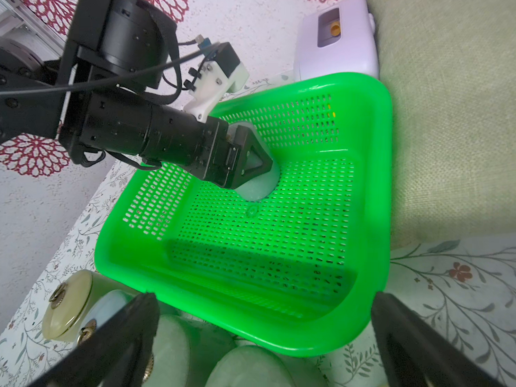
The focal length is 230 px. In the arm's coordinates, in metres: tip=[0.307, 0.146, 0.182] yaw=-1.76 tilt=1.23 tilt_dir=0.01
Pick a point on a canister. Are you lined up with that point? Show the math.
Canister: pixel (255, 189)
Spot straight below the gripper: (322, 337)
Gap right in the picture ≈ -0.094 m
Gap up in the picture ≈ 0.188 m
Picture right, in the arm's axes = (cos(yaw), sin(yaw)) = (cos(-1.76), sin(-1.76)) = (-0.188, -0.982)
Picture up, in the arm's axes = (-sin(yaw), cos(yaw)) = (0.982, -0.188)
Move = gap right · picture right + gap up · picture up = -0.094 · (-0.188, -0.982) + 0.188 · (0.982, -0.188) = (0.202, 0.057) m
Goal = tip + move = (0.307, 0.146) + (0.202, 0.057) = (0.509, 0.203) m
Length of the move = √(0.202² + 0.057²) = 0.210 m
Lined up (within 0.02 m)? 0.210 ≥ 0.02, so no
